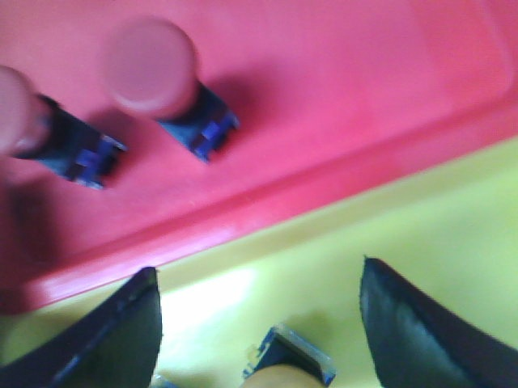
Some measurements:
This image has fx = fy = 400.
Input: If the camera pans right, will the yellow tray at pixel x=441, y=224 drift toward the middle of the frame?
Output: yes
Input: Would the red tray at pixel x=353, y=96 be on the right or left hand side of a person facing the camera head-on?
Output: left
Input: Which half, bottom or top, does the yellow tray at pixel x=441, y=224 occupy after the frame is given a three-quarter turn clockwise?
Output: top
